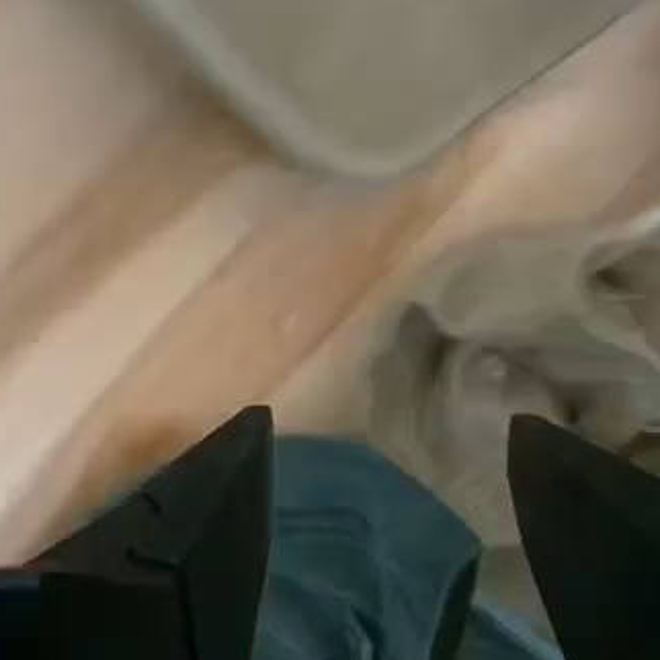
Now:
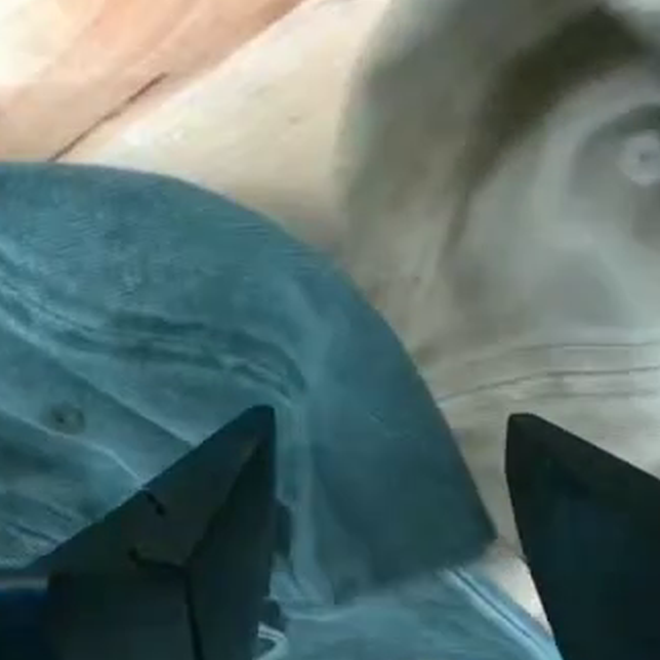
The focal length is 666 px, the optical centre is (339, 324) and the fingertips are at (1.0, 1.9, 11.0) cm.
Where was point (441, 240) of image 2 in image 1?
[414, 428]
